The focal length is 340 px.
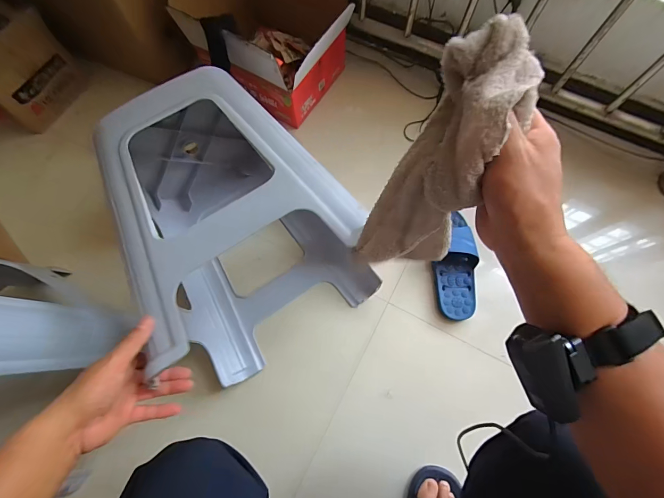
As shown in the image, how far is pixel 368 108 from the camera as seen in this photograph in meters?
1.142

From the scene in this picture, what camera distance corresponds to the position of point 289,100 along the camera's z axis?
875 mm

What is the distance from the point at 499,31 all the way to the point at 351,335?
0.633 metres

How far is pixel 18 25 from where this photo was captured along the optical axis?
84.6cm

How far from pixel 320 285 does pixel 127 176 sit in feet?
1.499

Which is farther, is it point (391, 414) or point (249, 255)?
point (249, 255)

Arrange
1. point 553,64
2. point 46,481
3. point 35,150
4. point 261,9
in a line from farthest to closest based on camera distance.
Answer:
point 261,9 > point 35,150 > point 553,64 > point 46,481

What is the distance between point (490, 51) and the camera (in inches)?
9.99

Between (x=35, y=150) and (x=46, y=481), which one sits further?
(x=35, y=150)

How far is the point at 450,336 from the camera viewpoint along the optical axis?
747mm

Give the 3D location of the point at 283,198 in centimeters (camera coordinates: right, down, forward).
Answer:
(-6.8, -7.0, 47.5)

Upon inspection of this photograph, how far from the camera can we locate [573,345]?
0.245 meters

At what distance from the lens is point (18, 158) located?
0.930 m

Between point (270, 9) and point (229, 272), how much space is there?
89.4 centimetres

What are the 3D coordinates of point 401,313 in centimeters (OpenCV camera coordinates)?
(16.1, 14.8, 78.0)

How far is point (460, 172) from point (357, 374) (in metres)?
0.587

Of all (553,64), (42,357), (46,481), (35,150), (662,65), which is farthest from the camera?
(35,150)

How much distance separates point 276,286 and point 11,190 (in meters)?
0.783

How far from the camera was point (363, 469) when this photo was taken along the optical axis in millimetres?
704

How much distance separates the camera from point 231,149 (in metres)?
0.812

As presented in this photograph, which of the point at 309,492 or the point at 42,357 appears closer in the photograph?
the point at 42,357

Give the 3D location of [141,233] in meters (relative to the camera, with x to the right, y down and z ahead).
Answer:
(-0.273, -0.022, 0.487)

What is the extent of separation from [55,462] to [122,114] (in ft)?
1.749
